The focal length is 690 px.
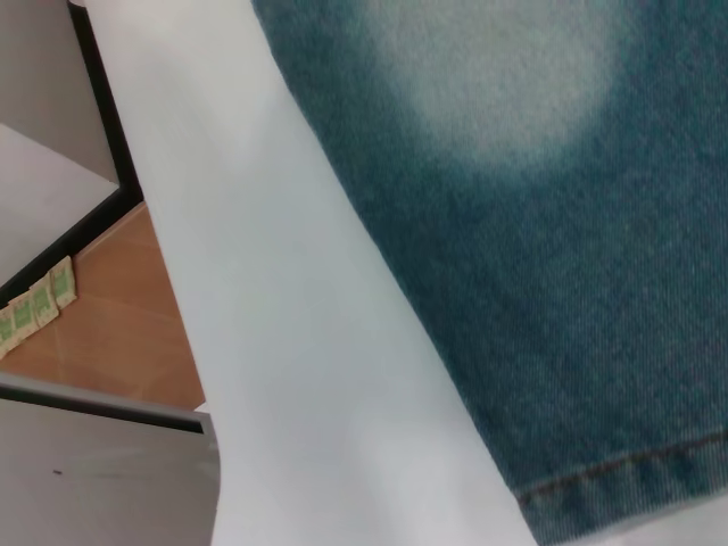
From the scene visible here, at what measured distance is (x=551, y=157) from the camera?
0.814ft

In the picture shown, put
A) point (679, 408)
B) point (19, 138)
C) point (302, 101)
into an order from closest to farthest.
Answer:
point (679, 408) → point (302, 101) → point (19, 138)

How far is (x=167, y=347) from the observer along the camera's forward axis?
131.9 cm

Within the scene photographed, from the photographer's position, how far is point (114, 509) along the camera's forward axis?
0.52m

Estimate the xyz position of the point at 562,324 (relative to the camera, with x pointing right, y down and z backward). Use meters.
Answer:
(0.063, 0.017, -0.228)

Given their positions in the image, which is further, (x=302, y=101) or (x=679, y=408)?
(x=302, y=101)

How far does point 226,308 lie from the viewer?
29.7 centimetres

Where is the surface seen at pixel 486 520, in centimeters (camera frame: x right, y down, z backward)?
(3.6, 7.8, -22.0)

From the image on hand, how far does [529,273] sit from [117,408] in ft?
1.65

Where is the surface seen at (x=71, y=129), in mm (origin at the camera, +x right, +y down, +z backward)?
(-614, -298, -1420)

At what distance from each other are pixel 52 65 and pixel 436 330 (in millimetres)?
1508

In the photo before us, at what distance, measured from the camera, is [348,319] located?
26.6cm

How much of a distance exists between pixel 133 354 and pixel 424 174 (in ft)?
3.96

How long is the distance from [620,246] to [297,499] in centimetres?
14.5

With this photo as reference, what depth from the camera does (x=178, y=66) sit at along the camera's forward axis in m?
0.36

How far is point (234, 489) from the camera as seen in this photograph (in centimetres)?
26.8

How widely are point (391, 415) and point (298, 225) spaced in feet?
0.30

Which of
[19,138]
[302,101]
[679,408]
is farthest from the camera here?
[19,138]

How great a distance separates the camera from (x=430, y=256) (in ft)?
0.84

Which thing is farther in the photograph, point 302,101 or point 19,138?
point 19,138

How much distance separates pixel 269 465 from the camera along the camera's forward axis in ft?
0.86

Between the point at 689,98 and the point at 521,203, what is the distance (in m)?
0.06

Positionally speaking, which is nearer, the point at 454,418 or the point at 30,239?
the point at 454,418
